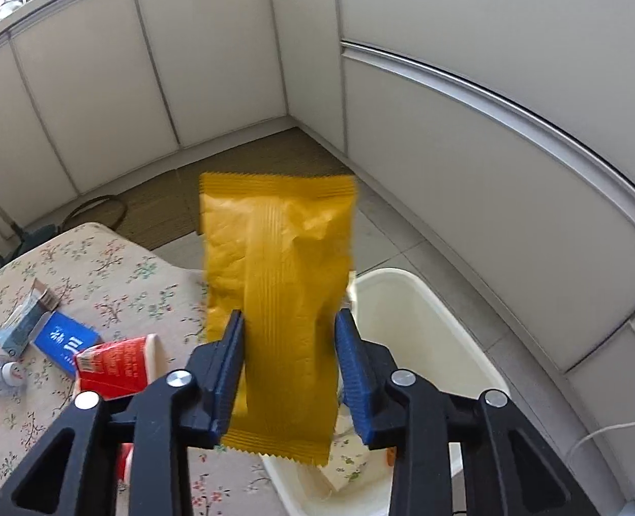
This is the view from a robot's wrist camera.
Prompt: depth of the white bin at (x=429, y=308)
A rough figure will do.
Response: about 13 in

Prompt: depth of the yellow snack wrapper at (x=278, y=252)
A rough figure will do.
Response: about 5 in

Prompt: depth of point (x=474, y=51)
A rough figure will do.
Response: about 13 in

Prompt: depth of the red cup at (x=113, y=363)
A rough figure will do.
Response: about 9 in

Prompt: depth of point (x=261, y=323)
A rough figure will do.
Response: about 4 in

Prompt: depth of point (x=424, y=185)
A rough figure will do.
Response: about 23 in

